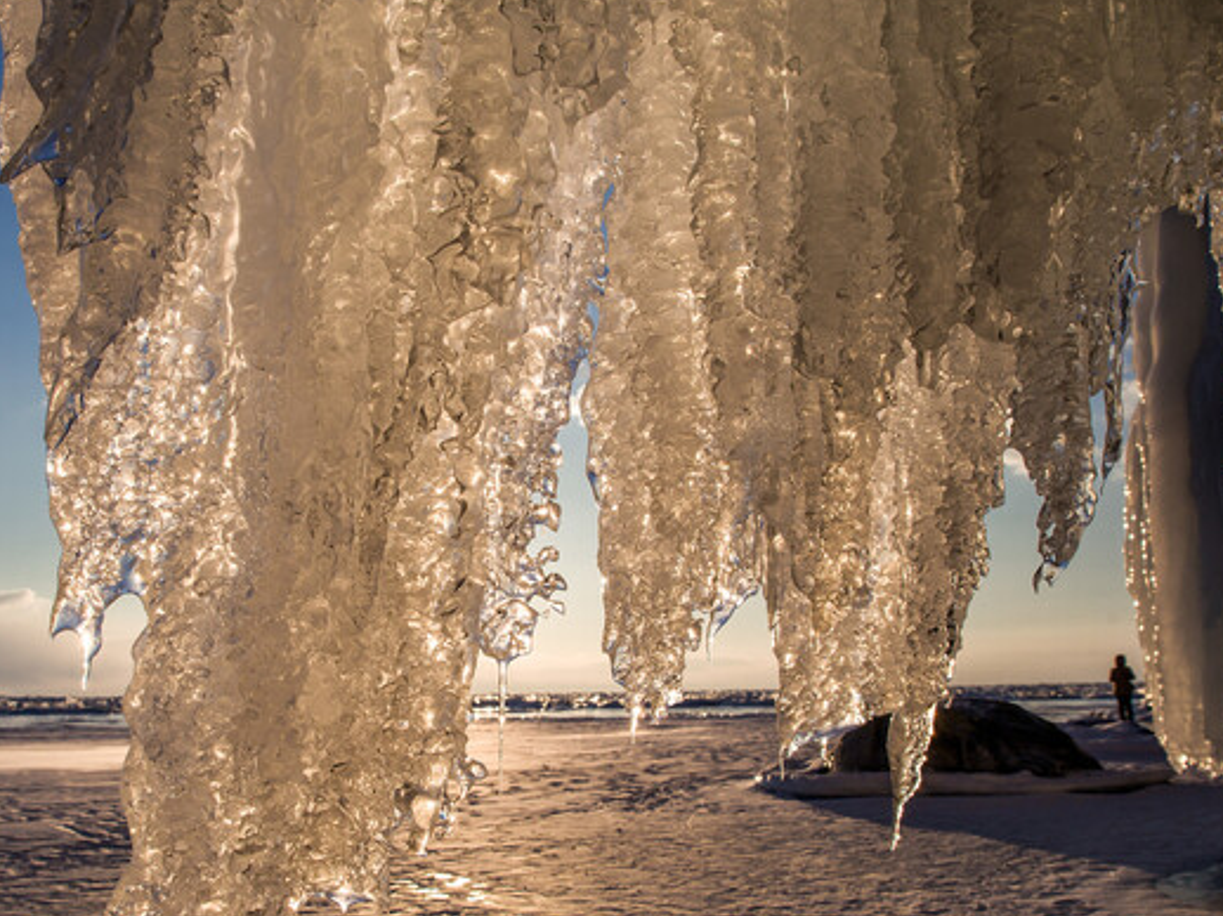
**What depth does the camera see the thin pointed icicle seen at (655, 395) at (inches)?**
approximately 48.9 inches

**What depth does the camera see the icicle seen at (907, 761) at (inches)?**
approximately 61.8 inches

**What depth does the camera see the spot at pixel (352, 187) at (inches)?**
approximately 39.6 inches

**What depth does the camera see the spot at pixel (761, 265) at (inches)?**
approximately 45.4 inches

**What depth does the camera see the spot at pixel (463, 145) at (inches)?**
approximately 38.0 inches

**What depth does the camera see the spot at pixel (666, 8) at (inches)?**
approximately 44.3 inches

